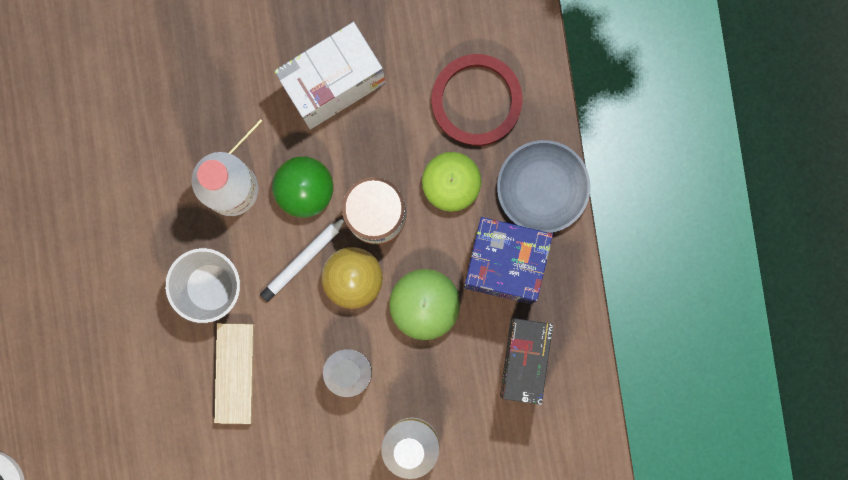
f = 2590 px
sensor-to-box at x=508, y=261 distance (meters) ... 2.64
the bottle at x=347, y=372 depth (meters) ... 2.73
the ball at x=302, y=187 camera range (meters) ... 2.78
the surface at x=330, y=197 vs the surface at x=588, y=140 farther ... surface at x=588, y=140
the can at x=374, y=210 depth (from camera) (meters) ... 2.72
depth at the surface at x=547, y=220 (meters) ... 2.83
